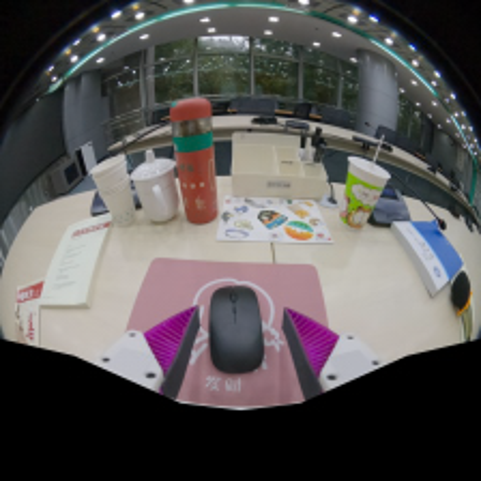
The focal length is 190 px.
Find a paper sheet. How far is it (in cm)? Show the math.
Position in the image: (258, 220)
Endpoints: (220, 217), (323, 222)
Span in pixels = √((323 - 220)² + (222 - 217)²) = 103 px
Real span ≈ 20.8 cm
Distance = focal length · real span / span in pixels = 190 · 20.8 / 103 = 38.4 cm
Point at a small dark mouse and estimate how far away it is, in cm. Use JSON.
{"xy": [237, 338], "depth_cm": 17.7}
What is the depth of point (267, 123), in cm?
124.2
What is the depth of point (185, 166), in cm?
27.3
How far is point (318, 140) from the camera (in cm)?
37.7
